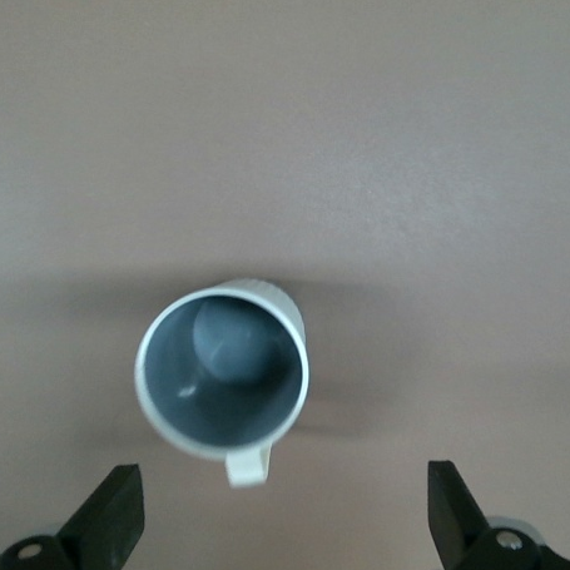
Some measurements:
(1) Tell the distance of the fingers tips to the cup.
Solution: The gap from the gripper tips to the cup is around 17.7 cm.
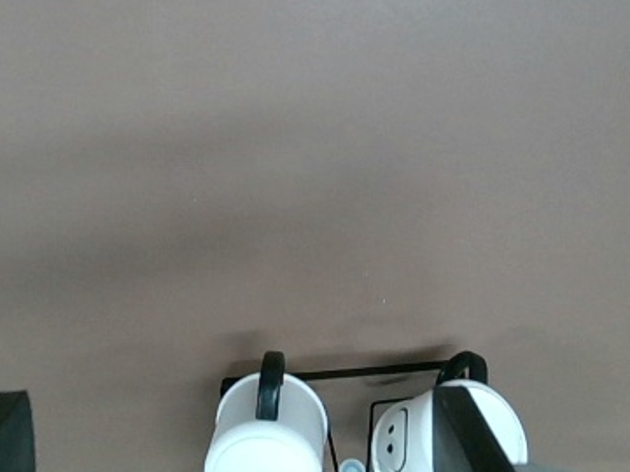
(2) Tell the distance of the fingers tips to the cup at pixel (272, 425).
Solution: The gap from the gripper tips to the cup at pixel (272, 425) is around 36.4 cm.
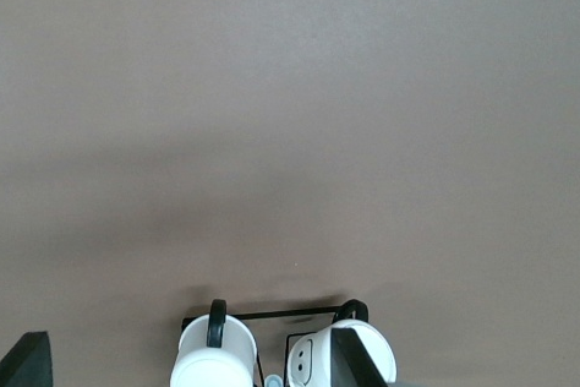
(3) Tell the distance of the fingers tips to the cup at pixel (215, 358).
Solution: The gap from the gripper tips to the cup at pixel (215, 358) is around 35.9 cm.
